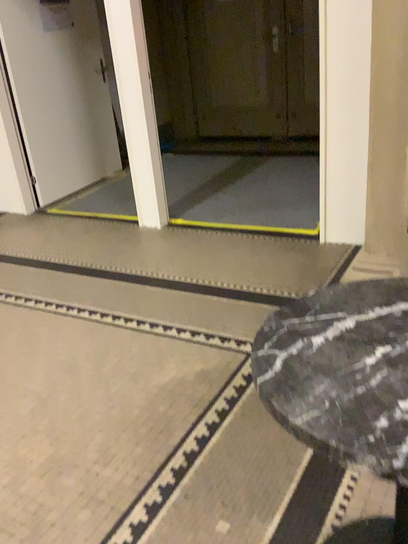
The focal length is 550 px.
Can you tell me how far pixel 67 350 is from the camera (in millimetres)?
2554

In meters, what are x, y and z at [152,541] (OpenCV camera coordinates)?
(-0.15, 0.77, 1.56)

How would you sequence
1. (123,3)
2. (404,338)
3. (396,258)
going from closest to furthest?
1. (404,338)
2. (396,258)
3. (123,3)

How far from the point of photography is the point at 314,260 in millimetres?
3168

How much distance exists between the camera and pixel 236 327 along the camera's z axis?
259cm

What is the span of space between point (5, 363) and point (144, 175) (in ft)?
6.11

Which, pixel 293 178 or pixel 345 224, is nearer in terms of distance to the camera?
pixel 345 224

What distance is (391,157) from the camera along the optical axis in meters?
2.27

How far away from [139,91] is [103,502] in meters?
2.81

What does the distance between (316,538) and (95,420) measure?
0.93 metres

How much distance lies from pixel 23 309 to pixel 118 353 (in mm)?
794

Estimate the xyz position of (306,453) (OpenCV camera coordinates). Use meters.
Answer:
(0.34, 0.61, 1.84)

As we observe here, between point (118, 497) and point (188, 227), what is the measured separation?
2.40 metres

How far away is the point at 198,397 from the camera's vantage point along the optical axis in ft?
7.03

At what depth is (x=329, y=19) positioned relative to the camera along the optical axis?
2925mm

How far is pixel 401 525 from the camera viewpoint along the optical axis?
4.81 feet

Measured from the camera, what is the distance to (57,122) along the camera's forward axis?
485 centimetres

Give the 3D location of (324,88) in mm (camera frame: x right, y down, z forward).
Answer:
(666, -1014, 3045)

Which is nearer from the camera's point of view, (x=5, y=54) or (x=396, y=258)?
(x=396, y=258)

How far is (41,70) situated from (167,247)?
2188mm

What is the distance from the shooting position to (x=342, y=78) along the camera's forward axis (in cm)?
299

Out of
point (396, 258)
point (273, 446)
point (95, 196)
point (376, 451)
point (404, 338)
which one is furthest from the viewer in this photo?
point (95, 196)

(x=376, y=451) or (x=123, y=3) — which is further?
(x=123, y=3)
